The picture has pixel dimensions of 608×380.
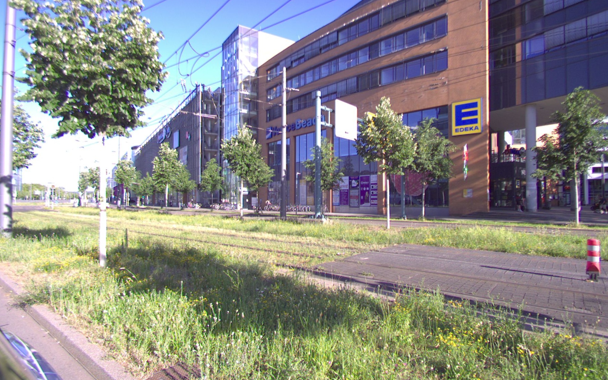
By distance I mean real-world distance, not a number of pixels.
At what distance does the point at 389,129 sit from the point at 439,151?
42.0ft

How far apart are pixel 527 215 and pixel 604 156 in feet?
28.2

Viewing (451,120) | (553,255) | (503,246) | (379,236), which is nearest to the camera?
(553,255)

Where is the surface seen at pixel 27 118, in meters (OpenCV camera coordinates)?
(-12.17, -3.04, 14.83)

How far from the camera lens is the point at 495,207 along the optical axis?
1356 inches

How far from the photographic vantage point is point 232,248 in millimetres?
11739

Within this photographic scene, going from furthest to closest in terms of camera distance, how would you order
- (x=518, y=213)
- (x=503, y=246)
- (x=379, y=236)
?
(x=518, y=213), (x=379, y=236), (x=503, y=246)

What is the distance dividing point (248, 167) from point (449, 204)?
19.6 metres

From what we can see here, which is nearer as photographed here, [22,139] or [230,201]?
[22,139]

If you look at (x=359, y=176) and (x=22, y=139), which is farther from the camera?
(x=359, y=176)

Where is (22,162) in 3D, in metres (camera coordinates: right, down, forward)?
(-11.75, -1.10, 14.07)

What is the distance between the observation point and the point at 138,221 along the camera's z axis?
86.5ft

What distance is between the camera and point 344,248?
37.3ft

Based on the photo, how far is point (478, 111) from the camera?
30.1 m

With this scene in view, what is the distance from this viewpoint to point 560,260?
9.10 meters

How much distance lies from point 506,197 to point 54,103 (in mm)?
36779

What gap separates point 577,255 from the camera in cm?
967

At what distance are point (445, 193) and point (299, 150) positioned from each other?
28.0 meters

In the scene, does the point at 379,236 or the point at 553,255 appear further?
the point at 379,236

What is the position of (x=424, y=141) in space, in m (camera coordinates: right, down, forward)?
(9.38, -3.70, 26.37)

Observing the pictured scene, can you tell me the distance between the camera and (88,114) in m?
6.52

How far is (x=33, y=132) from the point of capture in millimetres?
14932

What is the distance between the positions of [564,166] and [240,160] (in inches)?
798
